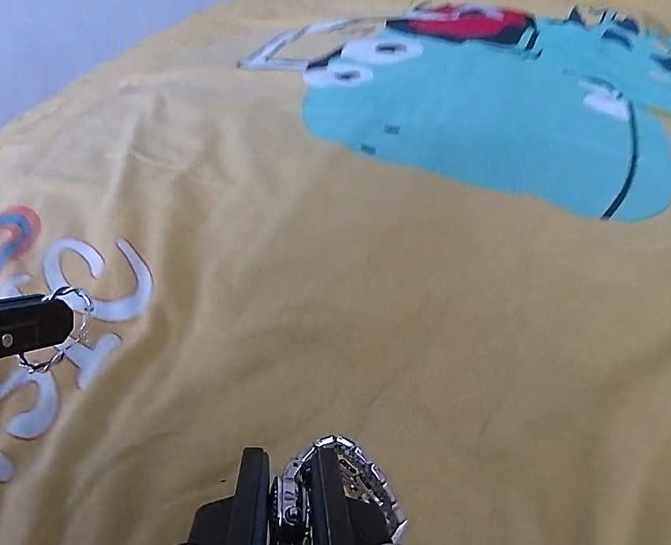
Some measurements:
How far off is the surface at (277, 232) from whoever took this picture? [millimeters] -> Approx. 287 millimeters
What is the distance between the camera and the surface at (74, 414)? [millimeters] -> Approx. 212 millimeters
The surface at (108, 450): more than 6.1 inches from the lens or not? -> Yes
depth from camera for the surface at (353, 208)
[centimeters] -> Approx. 29.1 centimeters
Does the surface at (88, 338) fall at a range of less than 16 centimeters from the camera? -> No
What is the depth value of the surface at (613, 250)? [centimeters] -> Approx. 23.9 centimeters
